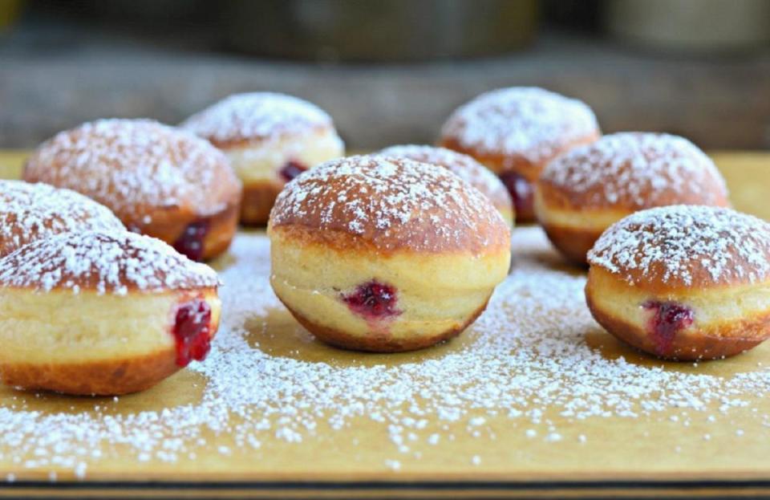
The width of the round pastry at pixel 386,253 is 8.0cm.
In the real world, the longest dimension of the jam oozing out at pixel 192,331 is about 2.0cm.
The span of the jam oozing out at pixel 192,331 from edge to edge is 1.2cm.
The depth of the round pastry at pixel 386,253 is 52.9cm.
